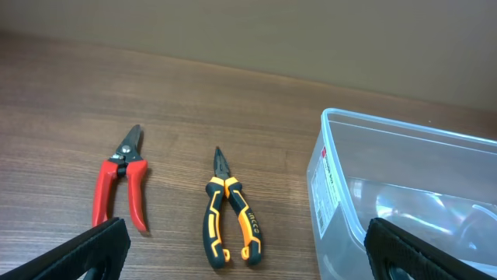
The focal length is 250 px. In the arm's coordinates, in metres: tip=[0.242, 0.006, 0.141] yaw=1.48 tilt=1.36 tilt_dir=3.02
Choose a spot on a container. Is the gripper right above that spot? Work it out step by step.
Container: at (402, 172)
Spot straight below the gripper: below the picture
Offset right in the picture: about 0.239 m
Offset up in the picture: about 0.194 m
Picture right, in the arm's axes = (cos(yaw), sin(yaw)) = (cos(1.48), sin(1.48)) = (0.091, 0.996)
Picture up, in the arm's axes = (-sin(yaw), cos(yaw)) = (-0.996, 0.091)
Move = offset right * picture right + offset up * picture up = 0.239 * (0.091, 0.996) + 0.194 * (-0.996, 0.091) = (-0.171, 0.256) m
New position = tip + move = (0.242, 0.006) + (-0.171, 0.256) = (0.071, 0.262) m
Distance to move = sqrt((-0.171)^2 + 0.256^2) = 0.308 m
Lined up (within 0.02 m)? 0.308 >= 0.02, so no
